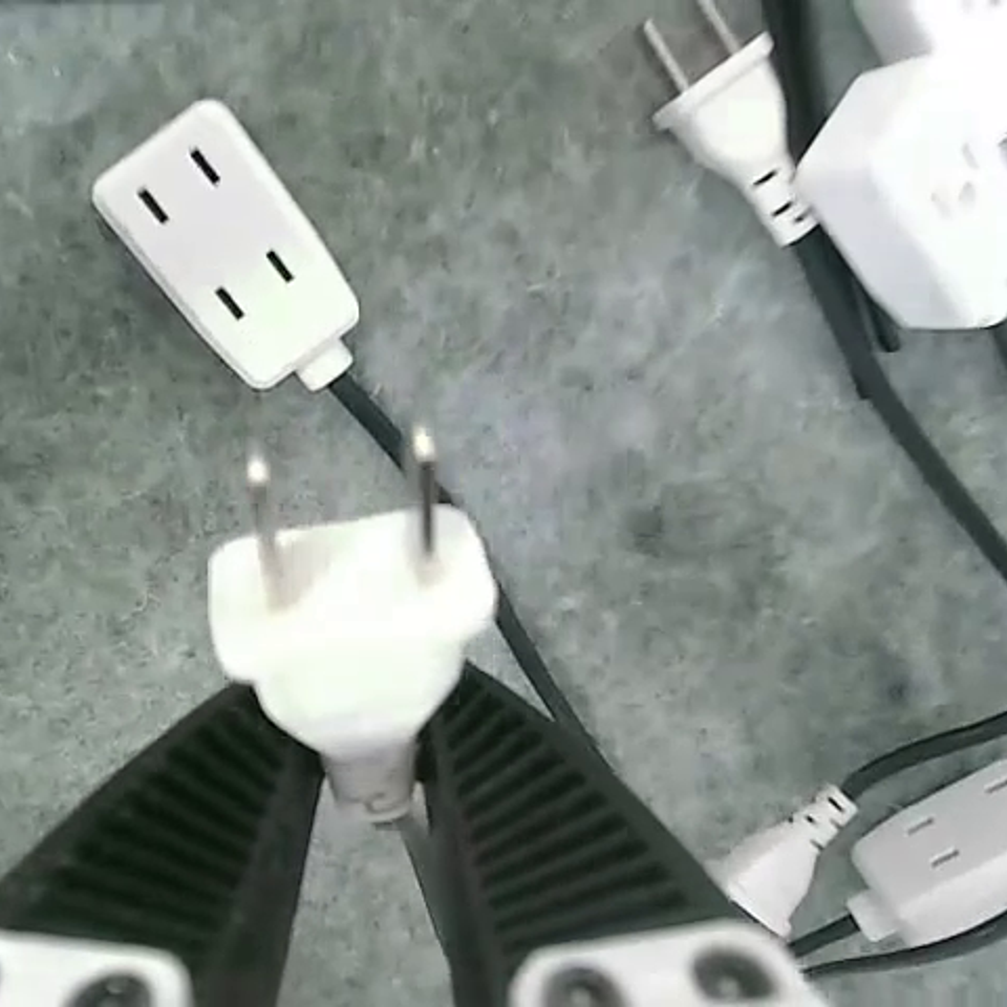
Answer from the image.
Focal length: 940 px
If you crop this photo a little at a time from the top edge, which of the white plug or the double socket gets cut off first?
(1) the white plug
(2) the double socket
2
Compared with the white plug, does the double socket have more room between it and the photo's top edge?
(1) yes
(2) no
2
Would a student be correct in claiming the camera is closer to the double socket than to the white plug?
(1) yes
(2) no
2
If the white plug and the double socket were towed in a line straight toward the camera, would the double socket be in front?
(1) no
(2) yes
1
